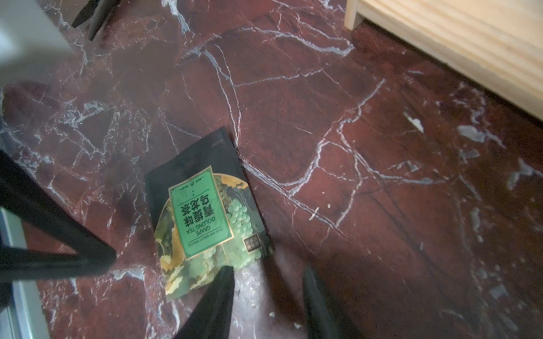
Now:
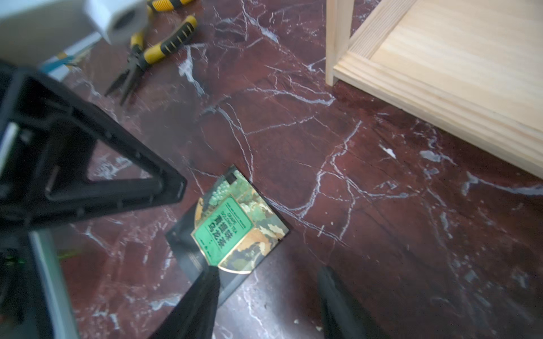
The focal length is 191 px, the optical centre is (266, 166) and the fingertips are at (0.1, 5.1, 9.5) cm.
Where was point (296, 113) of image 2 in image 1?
[301, 63]
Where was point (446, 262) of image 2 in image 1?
[469, 270]
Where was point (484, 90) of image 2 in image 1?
out of view
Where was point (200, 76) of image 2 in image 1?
[186, 8]
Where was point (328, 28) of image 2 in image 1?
out of view
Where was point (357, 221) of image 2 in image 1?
[361, 207]
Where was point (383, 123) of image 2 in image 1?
[414, 85]
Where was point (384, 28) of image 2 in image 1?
out of view
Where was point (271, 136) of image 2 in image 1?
[266, 91]
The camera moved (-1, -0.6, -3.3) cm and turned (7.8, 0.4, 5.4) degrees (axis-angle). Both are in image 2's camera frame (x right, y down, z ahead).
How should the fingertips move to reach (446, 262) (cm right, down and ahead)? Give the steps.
Same point in image 1: (469, 270)
Lens distortion: small
Corrected for the turn = (469, 270) rotated by (-7.8, -0.4, -5.4) degrees = (493, 284)
Disparity in x = 493 - 446 = 47 px
Pixels from centre = 493 - 266 = 227 px
Depth = (focal length * move right - pixels from centre * move ahead) / disparity = (191 * (-1) - 227 * (-3.3)) / 47 = (-191 - (-749.1)) / 47 = 558.1 / 47 = 11.9 cm
Right of the camera: about 11.3 cm
Down from the camera: about 5.6 cm
From the fingertips = (right, down, depth) - fingertips = (11.3, 5.6, 11.9) - (0.1, 5.1, 9.5) = (11.2, 0.5, 2.4) cm
If I closed now, would that point be between the fingertips? no
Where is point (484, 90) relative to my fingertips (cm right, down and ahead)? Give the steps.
Same point in image 1: out of view, so can't triangulate
Estimated depth: about 12.6 cm
Right of the camera: about 14.5 cm
Down from the camera: about -4.7 cm
From the fingertips = (right, down, depth) - fingertips = (14.5, -4.7, 12.6) - (0.1, 5.1, 9.5) = (14.4, -9.8, 3.1) cm
If I closed now, would that point be between the fingertips? no
